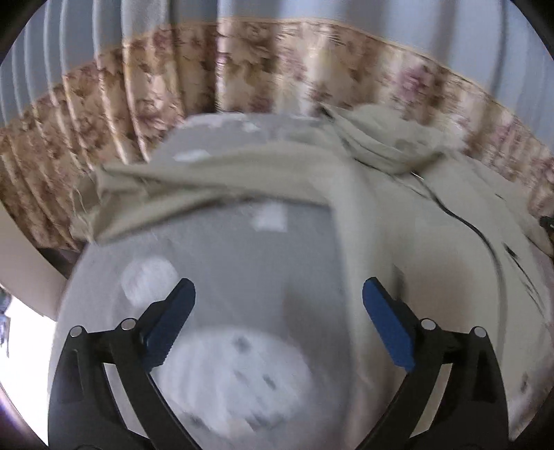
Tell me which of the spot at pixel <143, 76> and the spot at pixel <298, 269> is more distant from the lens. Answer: spot at pixel <143, 76>
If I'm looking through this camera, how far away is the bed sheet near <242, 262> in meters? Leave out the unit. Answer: 0.206
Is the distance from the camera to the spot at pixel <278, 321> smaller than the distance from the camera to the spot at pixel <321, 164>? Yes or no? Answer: yes
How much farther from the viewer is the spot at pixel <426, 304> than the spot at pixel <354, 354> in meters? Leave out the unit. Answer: 0.023
